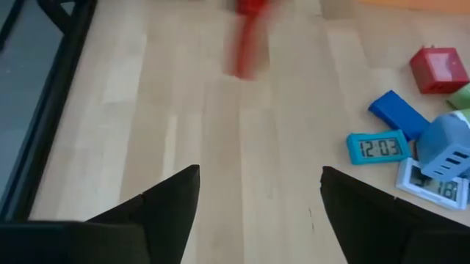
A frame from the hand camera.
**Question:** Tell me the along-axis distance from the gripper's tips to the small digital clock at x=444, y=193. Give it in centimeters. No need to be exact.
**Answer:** around 12 cm

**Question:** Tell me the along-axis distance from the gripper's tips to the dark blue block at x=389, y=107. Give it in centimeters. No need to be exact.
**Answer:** around 19 cm

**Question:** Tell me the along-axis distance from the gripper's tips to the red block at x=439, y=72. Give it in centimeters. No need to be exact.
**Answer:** around 21 cm

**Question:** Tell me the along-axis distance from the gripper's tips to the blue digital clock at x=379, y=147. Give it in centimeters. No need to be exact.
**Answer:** around 16 cm

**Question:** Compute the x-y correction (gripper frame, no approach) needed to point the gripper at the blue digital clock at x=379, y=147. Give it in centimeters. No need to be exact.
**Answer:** right: 15 cm, down: 5 cm

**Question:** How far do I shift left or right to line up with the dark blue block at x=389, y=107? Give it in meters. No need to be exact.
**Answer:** right: 0.18 m

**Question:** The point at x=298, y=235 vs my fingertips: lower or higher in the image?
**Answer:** lower

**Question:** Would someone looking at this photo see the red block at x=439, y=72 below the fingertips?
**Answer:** no

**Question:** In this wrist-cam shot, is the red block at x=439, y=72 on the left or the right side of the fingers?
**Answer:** right

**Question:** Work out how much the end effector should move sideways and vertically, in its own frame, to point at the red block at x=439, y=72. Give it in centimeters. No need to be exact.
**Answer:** right: 24 cm, up: 3 cm

